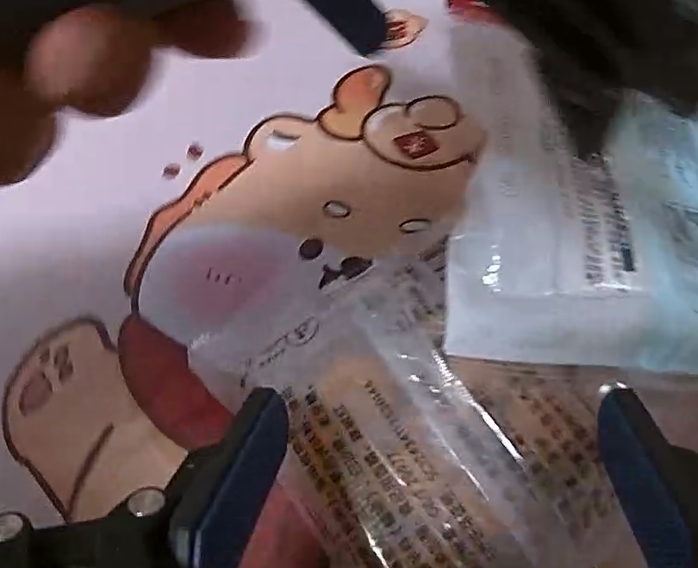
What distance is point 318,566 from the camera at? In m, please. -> 0.149 m
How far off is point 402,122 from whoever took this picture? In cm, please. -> 22.9 cm
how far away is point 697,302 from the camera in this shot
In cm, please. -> 13.5 cm
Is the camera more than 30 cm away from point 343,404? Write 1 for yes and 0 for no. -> 0
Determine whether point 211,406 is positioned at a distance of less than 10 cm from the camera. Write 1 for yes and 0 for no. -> 0
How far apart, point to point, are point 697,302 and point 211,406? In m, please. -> 0.164 m
